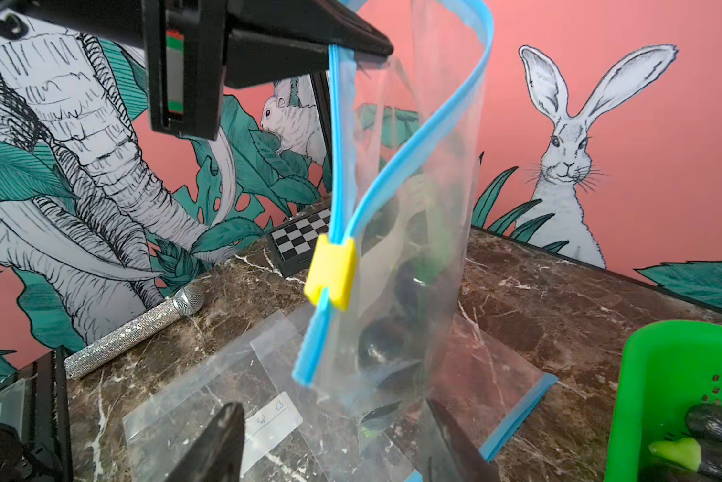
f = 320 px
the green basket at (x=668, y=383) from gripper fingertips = 15.4 in.
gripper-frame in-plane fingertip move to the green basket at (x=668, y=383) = Right: 12.6 in, down: 6.5 in.
